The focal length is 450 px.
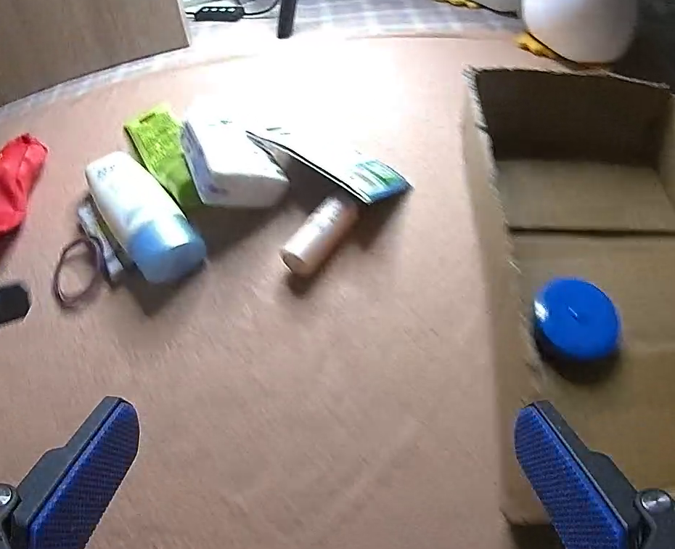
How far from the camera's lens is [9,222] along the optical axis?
0.292 metres

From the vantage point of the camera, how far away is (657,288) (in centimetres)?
22.7

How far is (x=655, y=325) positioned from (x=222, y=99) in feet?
1.236

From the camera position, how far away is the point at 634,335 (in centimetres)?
21.3

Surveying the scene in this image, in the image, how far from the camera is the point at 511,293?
0.594 ft

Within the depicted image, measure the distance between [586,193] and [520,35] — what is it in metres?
0.238

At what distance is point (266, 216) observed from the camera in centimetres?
28.9

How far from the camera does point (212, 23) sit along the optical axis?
1.559 feet

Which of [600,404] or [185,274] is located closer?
[600,404]

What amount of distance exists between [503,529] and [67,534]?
0.605ft

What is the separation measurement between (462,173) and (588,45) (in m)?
0.211

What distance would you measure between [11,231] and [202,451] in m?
0.271

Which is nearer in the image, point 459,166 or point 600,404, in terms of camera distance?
point 600,404

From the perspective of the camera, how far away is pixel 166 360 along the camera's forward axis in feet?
0.784

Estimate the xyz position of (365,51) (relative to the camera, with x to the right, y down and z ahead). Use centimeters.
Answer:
(2.8, -21.4, 39.1)

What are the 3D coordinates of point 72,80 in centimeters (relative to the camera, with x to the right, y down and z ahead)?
(-32.8, -24.3, 44.9)

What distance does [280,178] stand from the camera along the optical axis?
0.277m

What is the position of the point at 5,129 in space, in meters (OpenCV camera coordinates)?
(-0.403, -0.177, 0.413)

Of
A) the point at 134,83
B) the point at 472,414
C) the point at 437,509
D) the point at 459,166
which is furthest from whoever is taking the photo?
the point at 134,83

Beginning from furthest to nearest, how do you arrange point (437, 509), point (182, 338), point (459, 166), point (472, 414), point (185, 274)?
point (459, 166), point (185, 274), point (182, 338), point (472, 414), point (437, 509)

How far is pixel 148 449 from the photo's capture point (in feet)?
0.693

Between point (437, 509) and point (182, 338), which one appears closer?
point (437, 509)

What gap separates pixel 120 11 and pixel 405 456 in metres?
0.513
